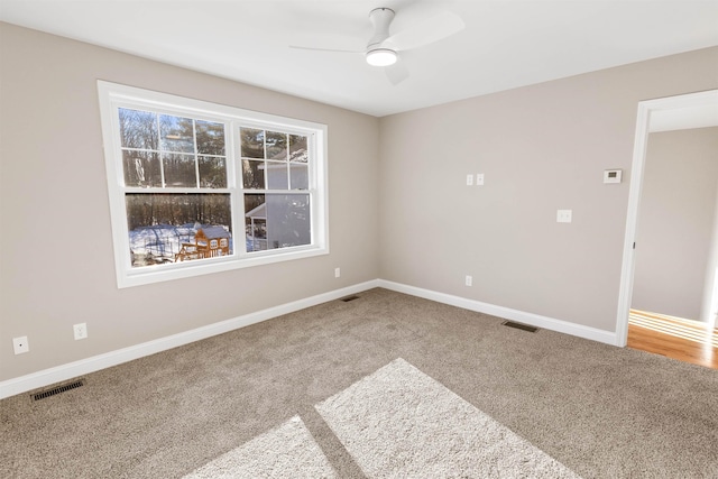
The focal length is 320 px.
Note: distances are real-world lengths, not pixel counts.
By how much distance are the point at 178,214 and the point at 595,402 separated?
365 cm

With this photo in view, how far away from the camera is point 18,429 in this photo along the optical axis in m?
1.92

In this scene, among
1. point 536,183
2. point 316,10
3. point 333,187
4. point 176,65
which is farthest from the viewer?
point 333,187

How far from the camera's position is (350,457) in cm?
172

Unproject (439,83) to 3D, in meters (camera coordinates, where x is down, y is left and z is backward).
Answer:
(-1.57, -0.81, -3.26)

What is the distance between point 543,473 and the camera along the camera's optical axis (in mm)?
1597

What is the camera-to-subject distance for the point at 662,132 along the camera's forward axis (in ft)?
16.1

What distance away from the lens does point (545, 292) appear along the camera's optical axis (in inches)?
134

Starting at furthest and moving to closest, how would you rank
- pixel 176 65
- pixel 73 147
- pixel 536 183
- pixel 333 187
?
pixel 333 187
pixel 536 183
pixel 176 65
pixel 73 147

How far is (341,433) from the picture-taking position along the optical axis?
190 centimetres

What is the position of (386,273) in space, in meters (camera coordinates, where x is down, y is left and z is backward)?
(0.51, -0.42, -4.93)

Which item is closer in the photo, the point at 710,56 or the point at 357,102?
the point at 710,56

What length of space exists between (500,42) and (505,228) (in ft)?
6.33

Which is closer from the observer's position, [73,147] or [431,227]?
[73,147]

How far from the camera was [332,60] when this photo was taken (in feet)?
8.73

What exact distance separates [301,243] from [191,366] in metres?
1.91

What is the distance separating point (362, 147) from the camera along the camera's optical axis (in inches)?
179

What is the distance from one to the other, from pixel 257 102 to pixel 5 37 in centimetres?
180

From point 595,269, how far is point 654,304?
11.2 feet

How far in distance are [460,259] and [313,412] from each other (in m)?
2.65

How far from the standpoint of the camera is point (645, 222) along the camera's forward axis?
5.16 meters

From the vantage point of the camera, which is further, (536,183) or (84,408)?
(536,183)

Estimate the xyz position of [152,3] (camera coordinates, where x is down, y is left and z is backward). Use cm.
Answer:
(-140, 123, -193)
